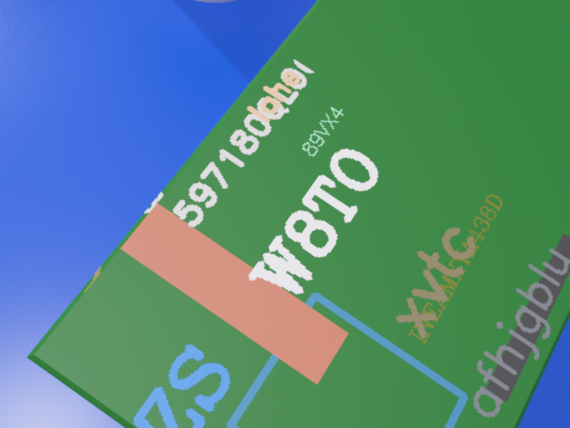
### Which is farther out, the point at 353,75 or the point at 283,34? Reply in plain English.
My answer is the point at 283,34.

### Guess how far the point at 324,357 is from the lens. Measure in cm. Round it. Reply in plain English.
Estimated at 9 cm.

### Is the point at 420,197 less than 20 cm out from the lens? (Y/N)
Y.

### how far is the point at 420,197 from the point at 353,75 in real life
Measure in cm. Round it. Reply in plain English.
Around 2 cm.

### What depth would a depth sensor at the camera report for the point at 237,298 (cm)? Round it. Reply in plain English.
The point at 237,298 sits about 9 cm away.

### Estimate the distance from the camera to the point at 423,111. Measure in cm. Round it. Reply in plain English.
That's 10 cm.

